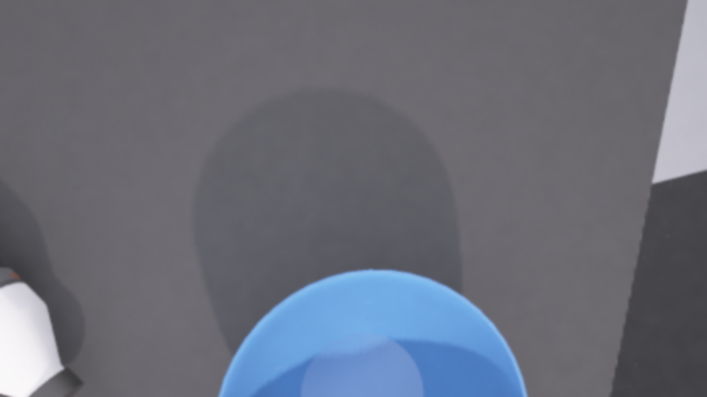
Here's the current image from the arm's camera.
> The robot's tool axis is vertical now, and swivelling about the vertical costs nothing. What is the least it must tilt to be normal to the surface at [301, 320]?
54°
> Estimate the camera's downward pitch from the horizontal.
82°
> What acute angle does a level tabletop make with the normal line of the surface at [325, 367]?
90°
